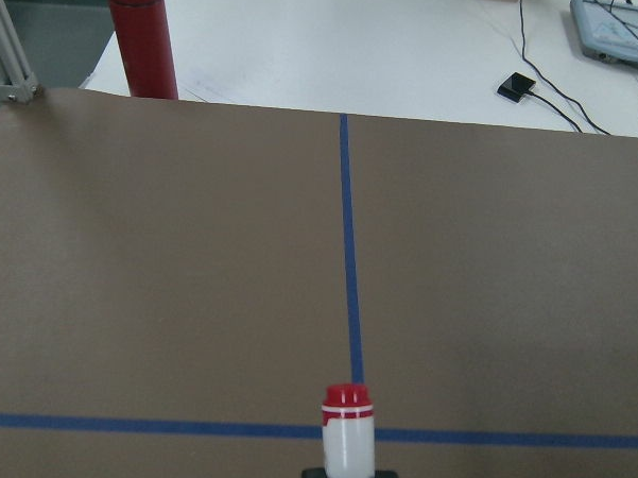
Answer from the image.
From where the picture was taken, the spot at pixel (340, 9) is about 99.4 cm away.
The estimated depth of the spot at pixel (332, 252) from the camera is 47.8 cm.
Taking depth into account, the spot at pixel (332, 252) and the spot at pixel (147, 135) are 25.7 cm apart.
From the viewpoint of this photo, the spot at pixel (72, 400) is 37.0 cm away.
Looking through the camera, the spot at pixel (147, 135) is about 55.5 cm away.
